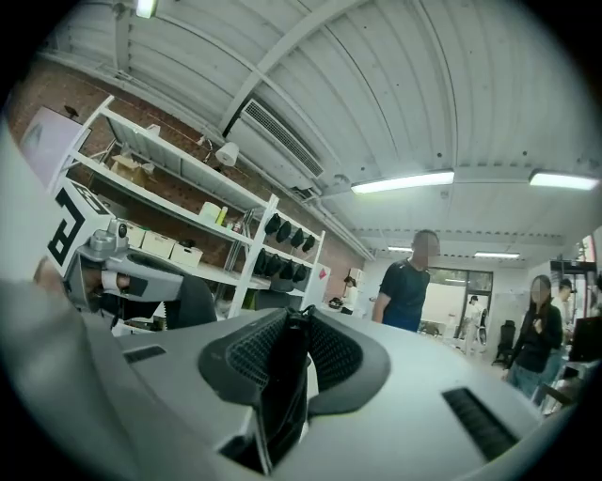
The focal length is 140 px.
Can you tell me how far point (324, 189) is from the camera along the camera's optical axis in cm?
262.6

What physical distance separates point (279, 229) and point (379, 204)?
6.932 feet

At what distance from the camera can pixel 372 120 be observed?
1148 mm

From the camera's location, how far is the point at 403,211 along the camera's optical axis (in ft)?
8.134

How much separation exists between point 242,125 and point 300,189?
1299 millimetres

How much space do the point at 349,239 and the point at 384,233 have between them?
951 mm

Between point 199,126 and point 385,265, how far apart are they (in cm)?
597.0

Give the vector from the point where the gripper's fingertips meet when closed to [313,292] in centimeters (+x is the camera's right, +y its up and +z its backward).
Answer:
(22.9, -79.4, -205.4)

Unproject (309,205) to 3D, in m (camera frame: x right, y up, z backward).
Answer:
(0.193, 0.630, -2.607)

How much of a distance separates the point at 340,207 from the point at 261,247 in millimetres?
2302

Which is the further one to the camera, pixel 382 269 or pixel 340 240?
pixel 382 269

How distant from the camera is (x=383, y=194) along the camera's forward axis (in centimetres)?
225.8

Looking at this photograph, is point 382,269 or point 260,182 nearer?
point 260,182

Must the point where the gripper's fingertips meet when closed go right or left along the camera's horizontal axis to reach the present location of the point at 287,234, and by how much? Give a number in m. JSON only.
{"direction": "left", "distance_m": 0.132}

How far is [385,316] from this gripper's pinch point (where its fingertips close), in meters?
1.143

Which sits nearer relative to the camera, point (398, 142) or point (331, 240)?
point (398, 142)

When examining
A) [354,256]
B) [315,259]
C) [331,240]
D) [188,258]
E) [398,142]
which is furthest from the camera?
[354,256]

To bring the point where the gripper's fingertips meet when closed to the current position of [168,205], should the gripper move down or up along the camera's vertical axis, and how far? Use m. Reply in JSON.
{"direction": "up", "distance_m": 0.316}

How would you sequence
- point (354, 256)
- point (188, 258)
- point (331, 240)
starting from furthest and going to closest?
point (354, 256) → point (331, 240) → point (188, 258)

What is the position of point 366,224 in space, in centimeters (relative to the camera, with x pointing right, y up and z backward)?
(176.9, 37.3, -356.5)

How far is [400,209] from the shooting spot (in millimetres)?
2454

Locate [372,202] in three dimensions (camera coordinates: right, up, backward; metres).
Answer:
(1.442, 0.721, -2.577)

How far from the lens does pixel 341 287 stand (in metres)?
4.131

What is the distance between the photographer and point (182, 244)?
98.9cm

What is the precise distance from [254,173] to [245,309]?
197.9 centimetres

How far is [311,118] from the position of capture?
4.487 feet

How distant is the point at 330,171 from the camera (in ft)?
7.072
